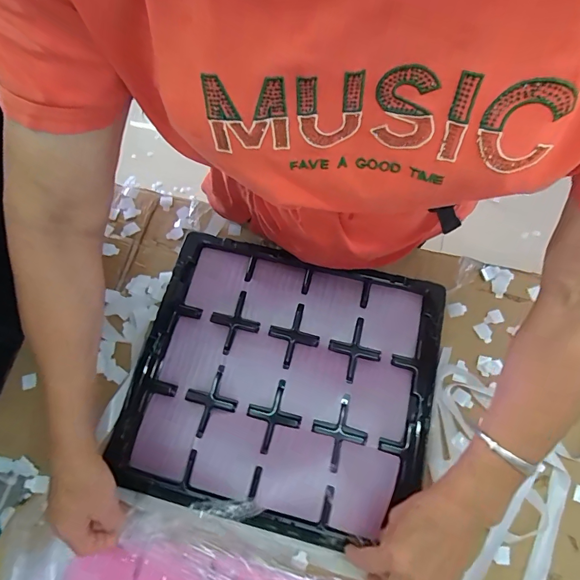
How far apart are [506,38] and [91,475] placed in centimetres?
46.4

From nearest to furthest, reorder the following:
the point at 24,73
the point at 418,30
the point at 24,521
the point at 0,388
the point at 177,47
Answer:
the point at 418,30, the point at 177,47, the point at 24,73, the point at 24,521, the point at 0,388

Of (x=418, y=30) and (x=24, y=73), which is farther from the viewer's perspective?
(x=24, y=73)

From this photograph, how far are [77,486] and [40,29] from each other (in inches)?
14.56

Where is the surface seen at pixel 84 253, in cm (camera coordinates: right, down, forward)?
(-18.5, -3.3, 34.5)

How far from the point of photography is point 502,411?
0.327 metres

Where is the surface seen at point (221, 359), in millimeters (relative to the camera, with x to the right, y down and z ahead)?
(-89, 90, 499)

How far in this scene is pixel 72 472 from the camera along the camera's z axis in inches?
14.36

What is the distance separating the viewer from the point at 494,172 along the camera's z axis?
223mm

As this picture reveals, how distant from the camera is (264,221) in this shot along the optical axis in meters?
0.446

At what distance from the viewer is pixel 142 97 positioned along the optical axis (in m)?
0.255

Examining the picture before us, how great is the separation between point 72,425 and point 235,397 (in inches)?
7.13

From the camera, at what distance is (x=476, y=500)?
0.331 m

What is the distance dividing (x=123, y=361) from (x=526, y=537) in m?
0.534

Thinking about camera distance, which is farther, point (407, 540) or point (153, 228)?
point (153, 228)

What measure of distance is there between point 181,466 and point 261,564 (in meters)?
0.137

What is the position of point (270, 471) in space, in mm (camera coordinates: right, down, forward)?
(-22, 207, 437)

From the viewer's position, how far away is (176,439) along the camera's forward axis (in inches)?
18.38

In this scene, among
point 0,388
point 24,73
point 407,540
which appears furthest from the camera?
point 0,388

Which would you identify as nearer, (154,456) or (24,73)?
(24,73)

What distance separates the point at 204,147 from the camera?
24.7 centimetres

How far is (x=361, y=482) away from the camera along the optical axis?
0.432 m

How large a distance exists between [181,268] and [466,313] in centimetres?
40.0
